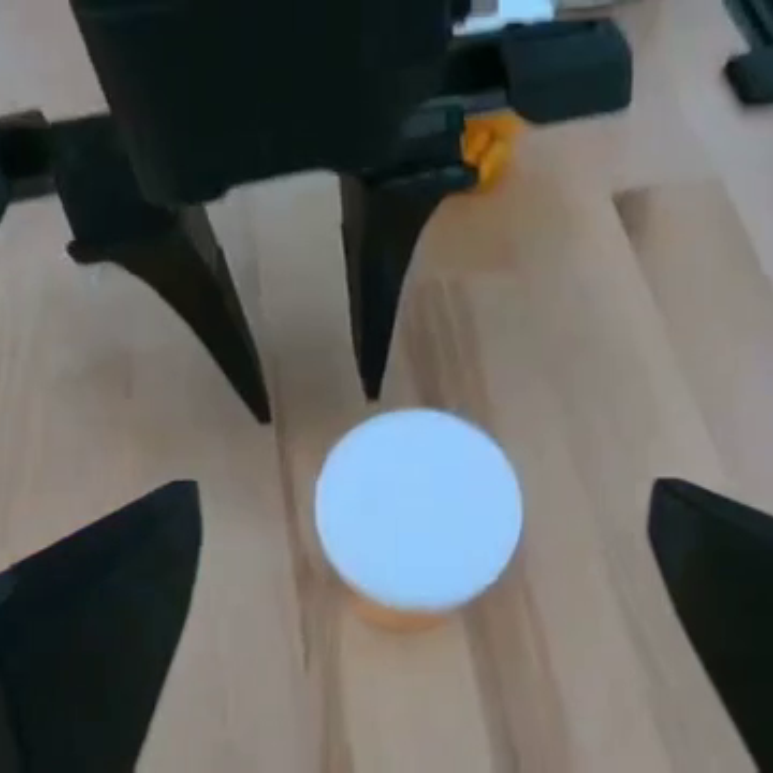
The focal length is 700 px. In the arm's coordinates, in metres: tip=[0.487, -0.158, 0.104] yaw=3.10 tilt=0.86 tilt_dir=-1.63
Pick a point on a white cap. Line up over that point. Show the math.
White cap: pixel (415, 497)
Spot straight below the gripper: (414, 572)
Gap right in the picture ≈ 0.000 m
Gap up in the picture ≈ 0.015 m
Picture right, in the arm's axes = (cos(yaw), sin(yaw)) = (cos(3.10), sin(3.10)) = (-0.999, 0.042)
Picture up, in the arm's axes = (-sin(yaw), cos(yaw)) = (-0.042, -0.999)
Move = gap right · picture right + gap up · picture up = 0.000 · (-0.999, 0.042) + 0.015 · (-0.042, -0.999) = (-0.001, -0.015) m
New position = tip + move = (0.487, -0.158) + (-0.001, -0.015) = (0.486, -0.173) m
Distance to move = √((-0.001)² + (-0.015)²) = 0.015 m
Lined up before the move (within 0.02 m)? 0.015 < 0.02, so yes
